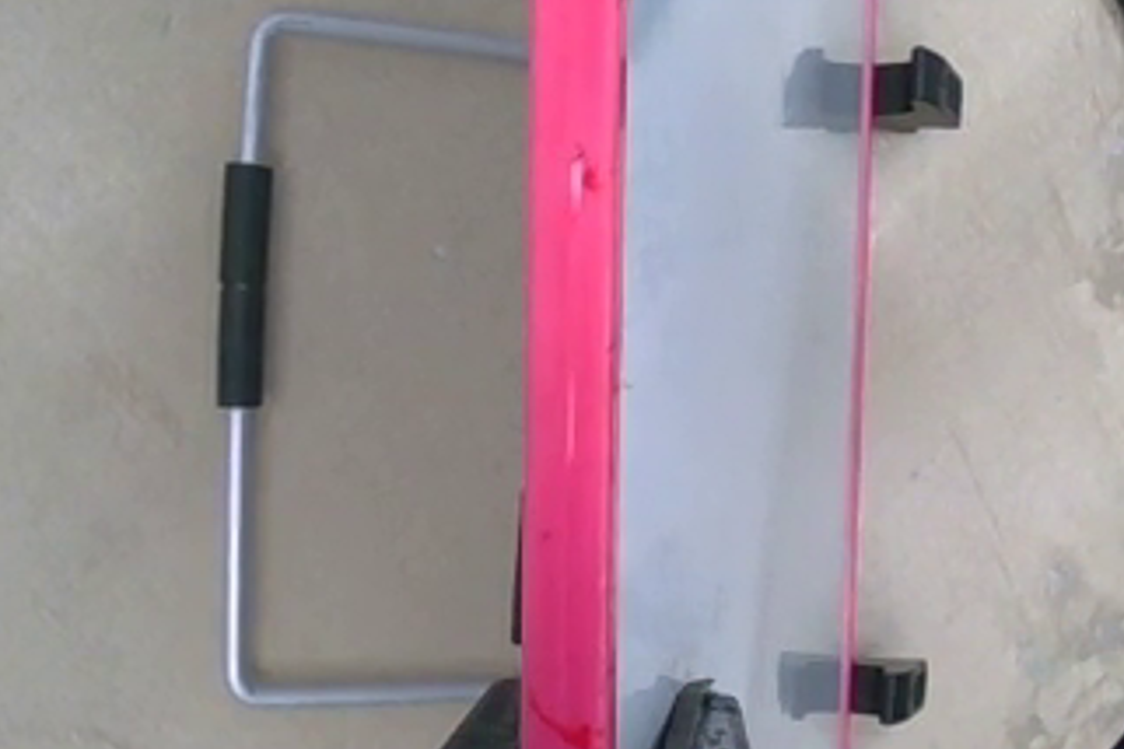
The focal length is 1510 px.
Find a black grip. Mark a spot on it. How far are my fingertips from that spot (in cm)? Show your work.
Where the fingertips would meet: pixel (604, 719), depth ≈ 14.8 cm
Black grip: pixel (243, 197), depth ≈ 32.4 cm
Ahead = object depth − fingertip depth = 32.4 − 14.8 = 17.6 cm
Right of the fingertips ≈ -8.8 cm
Down from the fingertips ≈ -8.3 cm
Distance = √(ahead² + right² + down²) = √(17.6² + (-8.8)² + (-8.3)²) = 21.4 cm
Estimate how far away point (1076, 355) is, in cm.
42.2
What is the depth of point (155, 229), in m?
0.322
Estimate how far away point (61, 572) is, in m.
0.321
